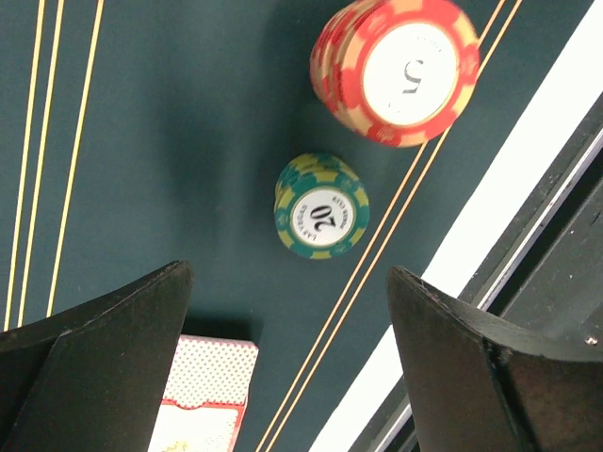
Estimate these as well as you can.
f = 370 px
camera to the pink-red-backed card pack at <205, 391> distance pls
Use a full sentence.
The pink-red-backed card pack at <205, 391> has a depth from the camera of 212mm.
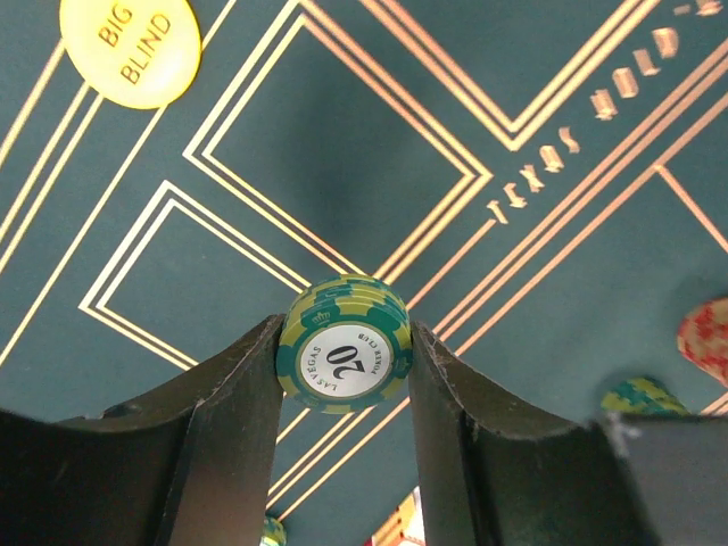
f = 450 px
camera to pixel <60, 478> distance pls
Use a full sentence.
Pixel <60, 478> has a depth from the camera of 45mm.
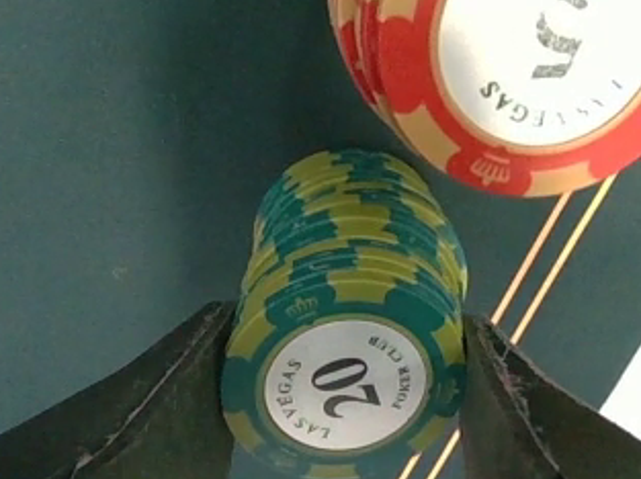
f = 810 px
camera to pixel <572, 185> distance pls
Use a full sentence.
Pixel <572, 185> has a depth from the camera of 97mm.
